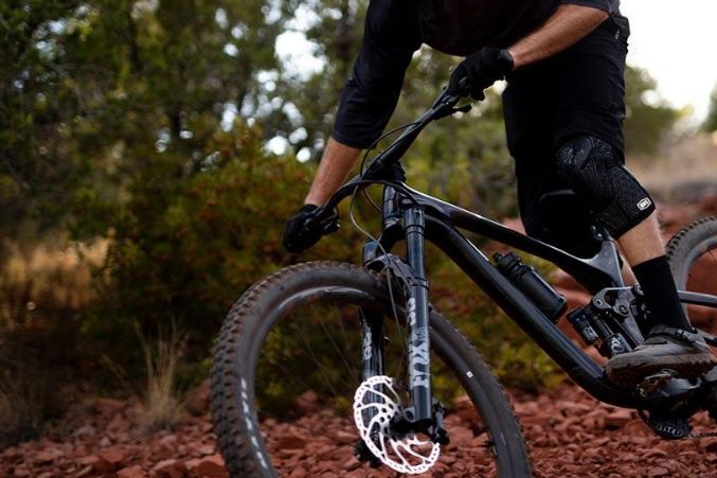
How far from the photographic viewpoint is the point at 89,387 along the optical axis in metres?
6.51

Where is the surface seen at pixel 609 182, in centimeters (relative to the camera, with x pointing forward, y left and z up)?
(312, -84, 19)

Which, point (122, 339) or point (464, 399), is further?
point (122, 339)

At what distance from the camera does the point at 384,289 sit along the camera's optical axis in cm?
281

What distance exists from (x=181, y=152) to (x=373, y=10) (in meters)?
4.14

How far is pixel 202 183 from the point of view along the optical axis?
6.22 m

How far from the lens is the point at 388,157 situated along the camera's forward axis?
2.90 metres

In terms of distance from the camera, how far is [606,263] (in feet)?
11.2

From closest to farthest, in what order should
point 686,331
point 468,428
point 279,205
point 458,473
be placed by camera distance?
point 686,331, point 458,473, point 468,428, point 279,205

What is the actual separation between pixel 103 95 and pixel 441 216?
4.47 metres

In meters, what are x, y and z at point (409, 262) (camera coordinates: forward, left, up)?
(2.81, -0.15, -0.07)

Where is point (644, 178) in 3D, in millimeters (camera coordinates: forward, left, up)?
(15507, -4795, 1009)

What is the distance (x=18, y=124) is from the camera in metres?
5.95

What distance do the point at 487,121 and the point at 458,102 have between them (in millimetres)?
5792

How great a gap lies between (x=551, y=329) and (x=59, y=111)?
186 inches

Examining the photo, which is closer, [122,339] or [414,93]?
[122,339]

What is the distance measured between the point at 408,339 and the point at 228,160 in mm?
4044

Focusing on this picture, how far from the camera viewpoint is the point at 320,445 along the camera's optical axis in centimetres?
493

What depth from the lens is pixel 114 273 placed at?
21.5ft

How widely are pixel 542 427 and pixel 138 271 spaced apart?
299cm

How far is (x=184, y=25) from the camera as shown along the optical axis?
25.7 feet

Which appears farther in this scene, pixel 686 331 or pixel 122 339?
pixel 122 339

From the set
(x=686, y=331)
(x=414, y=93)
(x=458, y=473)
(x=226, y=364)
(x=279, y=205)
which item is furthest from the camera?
(x=414, y=93)
